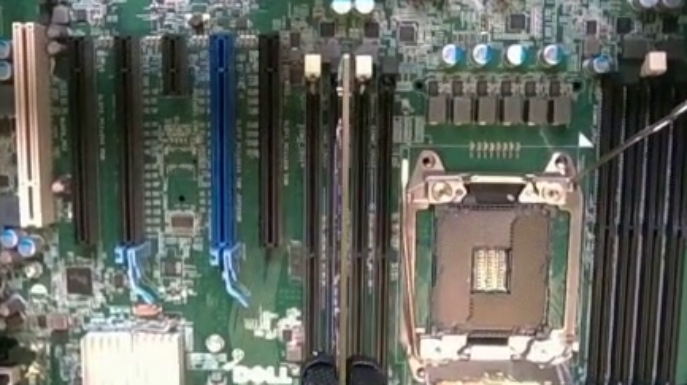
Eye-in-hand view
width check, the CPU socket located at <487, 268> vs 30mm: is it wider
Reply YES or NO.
YES
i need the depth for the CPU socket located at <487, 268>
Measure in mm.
271mm
